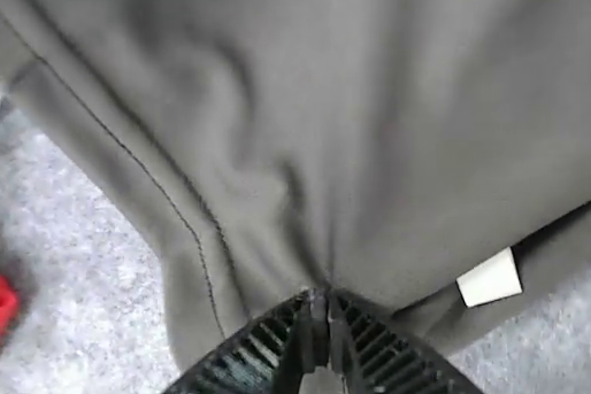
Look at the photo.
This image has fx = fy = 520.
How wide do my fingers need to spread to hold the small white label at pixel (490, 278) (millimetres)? About 11 millimetres.
